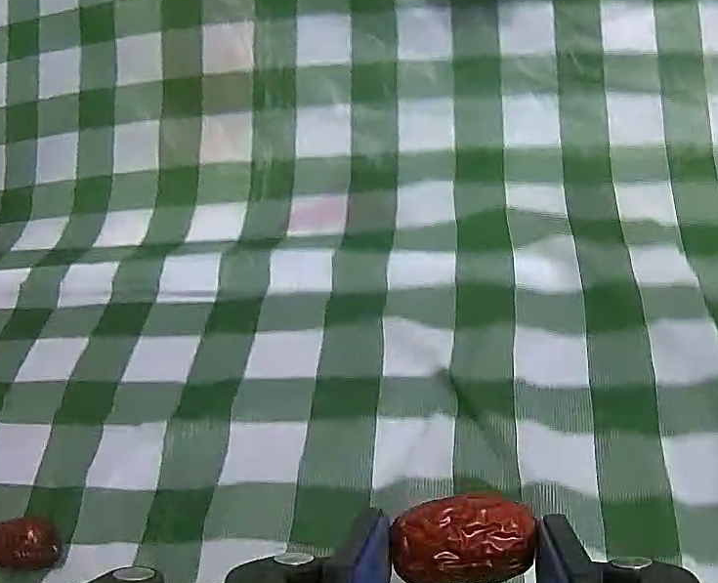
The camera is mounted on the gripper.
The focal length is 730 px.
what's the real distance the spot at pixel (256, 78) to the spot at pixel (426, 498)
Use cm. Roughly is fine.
29 centimeters
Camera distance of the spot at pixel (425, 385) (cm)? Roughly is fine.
30 centimeters
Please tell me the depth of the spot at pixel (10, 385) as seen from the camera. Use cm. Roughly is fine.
33 centimeters
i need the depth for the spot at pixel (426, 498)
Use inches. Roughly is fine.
10 inches
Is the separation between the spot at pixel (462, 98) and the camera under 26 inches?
yep
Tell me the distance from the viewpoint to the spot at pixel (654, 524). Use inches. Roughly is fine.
9 inches
